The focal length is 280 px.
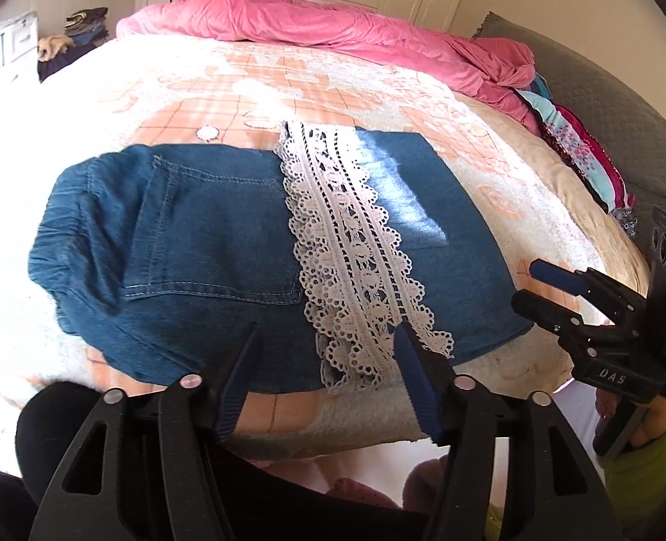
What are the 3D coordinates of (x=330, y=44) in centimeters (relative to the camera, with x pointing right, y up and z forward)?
(-0.3, 67.9, 63.6)

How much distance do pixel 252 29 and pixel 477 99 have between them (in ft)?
2.63

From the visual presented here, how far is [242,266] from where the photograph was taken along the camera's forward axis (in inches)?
5.72

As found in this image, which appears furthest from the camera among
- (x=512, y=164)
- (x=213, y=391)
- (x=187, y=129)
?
(x=512, y=164)

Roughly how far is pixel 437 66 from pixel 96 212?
37.83 inches

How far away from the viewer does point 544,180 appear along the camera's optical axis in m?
0.44

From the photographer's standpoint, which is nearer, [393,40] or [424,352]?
[424,352]

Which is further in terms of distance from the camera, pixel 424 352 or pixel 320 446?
pixel 320 446

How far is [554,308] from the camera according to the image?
13.6 cm

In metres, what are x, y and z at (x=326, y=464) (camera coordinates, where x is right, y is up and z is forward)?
(-0.010, -0.402, 0.477)

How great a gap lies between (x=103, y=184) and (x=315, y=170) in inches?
5.53

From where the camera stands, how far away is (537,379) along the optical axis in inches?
7.42

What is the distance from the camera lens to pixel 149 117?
0.774 feet

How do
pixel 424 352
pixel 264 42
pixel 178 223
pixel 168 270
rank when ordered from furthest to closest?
pixel 264 42, pixel 178 223, pixel 168 270, pixel 424 352

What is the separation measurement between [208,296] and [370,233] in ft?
0.35

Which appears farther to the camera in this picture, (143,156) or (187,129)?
(187,129)

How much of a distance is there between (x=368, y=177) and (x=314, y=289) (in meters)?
0.10

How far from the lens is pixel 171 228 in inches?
5.38

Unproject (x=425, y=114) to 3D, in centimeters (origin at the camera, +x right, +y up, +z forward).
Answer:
(16.9, 27.9, 42.6)

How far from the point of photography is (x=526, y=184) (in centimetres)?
37.4

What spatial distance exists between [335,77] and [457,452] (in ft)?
1.80

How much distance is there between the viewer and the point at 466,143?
1.284ft

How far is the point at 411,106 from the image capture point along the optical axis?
428mm
